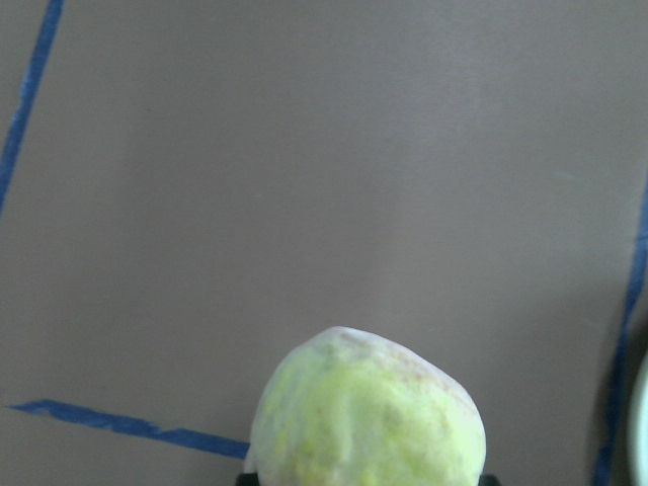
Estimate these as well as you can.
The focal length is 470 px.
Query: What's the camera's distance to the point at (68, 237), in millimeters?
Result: 287
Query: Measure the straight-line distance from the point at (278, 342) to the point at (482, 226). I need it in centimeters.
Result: 15
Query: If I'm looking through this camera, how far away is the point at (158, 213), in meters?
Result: 0.29
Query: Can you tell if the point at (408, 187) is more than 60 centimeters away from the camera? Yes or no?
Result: No.
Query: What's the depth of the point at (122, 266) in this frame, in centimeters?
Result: 29
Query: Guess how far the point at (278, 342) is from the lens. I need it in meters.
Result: 0.29
